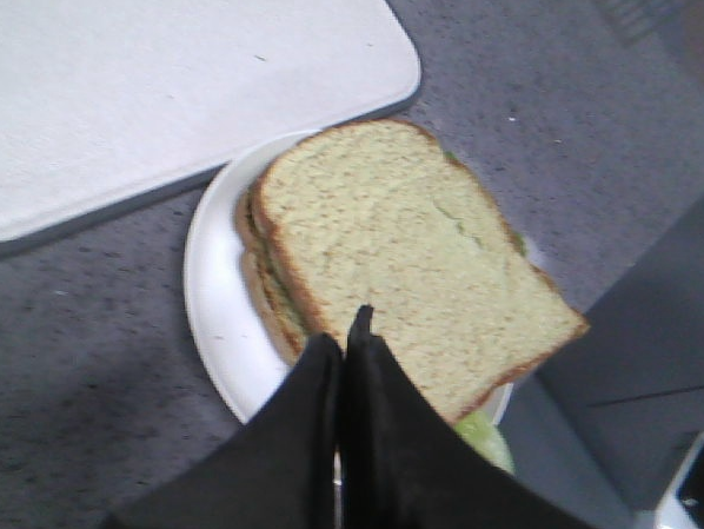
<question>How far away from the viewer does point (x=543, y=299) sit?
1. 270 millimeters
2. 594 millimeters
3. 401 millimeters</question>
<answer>1. 270 millimeters</answer>
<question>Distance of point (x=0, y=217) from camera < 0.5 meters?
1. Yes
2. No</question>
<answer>1. Yes</answer>
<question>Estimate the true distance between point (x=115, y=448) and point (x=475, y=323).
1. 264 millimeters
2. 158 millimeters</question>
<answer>2. 158 millimeters</answer>
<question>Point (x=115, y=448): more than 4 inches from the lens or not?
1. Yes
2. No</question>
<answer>1. Yes</answer>
